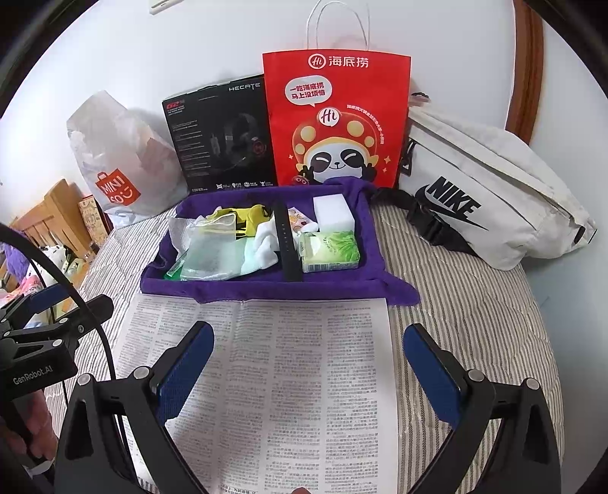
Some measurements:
estimated depth of the spot at pixel x=496, y=314 = 24.8 cm
estimated depth of the spot at pixel x=361, y=291 = 26.6 cm
estimated depth of the spot at pixel x=406, y=439 = 16.8 cm
estimated depth of the spot at pixel x=174, y=377 = 6.7 cm
estimated depth of the spot at pixel x=235, y=374 = 22.7 cm
estimated depth of the spot at pixel x=227, y=202 = 40.5 cm
the spot at pixel x=310, y=350 depth value = 24.4 cm
